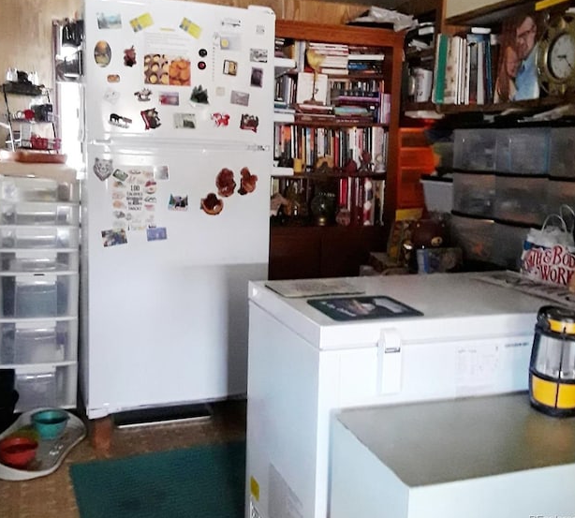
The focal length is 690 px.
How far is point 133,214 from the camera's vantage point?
8.27 feet

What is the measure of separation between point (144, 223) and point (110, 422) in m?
0.79

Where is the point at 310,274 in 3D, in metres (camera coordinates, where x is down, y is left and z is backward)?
(0.08, -0.11, -3.39)

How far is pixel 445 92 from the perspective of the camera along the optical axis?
3.01 m

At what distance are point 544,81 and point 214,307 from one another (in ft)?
4.81

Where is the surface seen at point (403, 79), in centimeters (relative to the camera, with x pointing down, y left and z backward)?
(-91, -59, -348)

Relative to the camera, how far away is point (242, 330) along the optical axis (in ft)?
9.03

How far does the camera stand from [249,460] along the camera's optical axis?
1801 mm

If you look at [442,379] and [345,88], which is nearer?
[442,379]

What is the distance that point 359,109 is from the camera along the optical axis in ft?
11.4

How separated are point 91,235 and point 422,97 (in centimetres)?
172

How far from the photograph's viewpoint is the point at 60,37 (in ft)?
10.0

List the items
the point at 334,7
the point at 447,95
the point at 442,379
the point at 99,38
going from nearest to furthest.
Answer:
the point at 442,379 → the point at 99,38 → the point at 447,95 → the point at 334,7

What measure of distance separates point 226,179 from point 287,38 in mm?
1030

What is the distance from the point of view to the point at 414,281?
1850 mm

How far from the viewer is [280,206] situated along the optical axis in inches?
136

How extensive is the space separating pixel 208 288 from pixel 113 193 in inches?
20.1

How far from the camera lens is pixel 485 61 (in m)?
2.81

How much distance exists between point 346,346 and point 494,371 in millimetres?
370

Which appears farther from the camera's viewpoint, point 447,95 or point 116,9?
point 447,95

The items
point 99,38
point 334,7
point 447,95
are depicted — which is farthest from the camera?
point 334,7

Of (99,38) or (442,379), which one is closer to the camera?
(442,379)

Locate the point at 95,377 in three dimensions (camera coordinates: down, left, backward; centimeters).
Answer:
(44, 71, -254)
